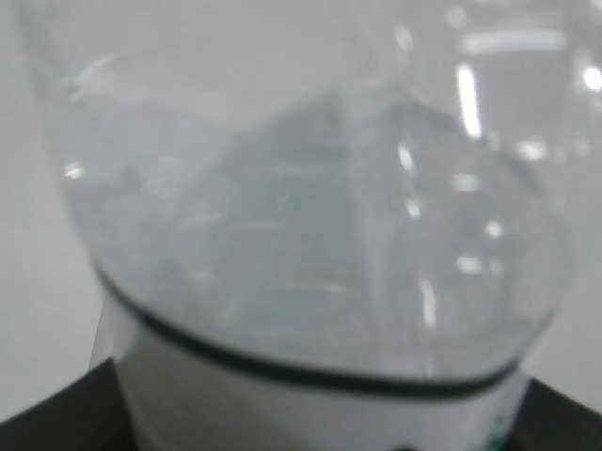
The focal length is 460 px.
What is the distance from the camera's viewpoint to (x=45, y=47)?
0.373 meters

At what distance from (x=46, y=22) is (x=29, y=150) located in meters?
0.108

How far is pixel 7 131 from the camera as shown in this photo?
0.342m

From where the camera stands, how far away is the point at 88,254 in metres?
0.424

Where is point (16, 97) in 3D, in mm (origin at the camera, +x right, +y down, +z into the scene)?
(-216, -84, 350)

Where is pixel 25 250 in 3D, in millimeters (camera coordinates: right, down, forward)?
(-213, 32, 357)

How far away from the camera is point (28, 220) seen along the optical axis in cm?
36.0

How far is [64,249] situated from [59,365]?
3.83 inches

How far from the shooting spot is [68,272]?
400 millimetres

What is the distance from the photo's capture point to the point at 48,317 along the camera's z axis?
1.243ft

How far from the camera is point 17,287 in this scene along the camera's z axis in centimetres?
34.9

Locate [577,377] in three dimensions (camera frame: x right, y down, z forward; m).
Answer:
(0.176, 0.108, 0.298)

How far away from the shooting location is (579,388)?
0.296 m

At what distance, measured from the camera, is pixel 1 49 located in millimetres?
338
